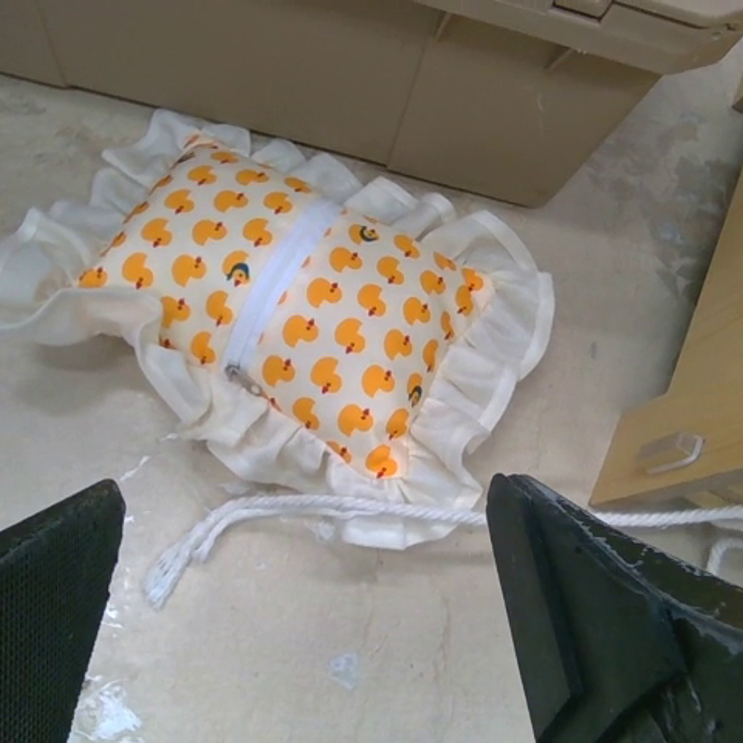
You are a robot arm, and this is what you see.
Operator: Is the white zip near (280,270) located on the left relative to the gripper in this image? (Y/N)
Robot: Y
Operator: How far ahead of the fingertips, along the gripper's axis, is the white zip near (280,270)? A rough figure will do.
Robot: 17 cm
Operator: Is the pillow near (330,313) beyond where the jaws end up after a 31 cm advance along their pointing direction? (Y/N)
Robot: N
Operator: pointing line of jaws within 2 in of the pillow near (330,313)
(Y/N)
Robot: N
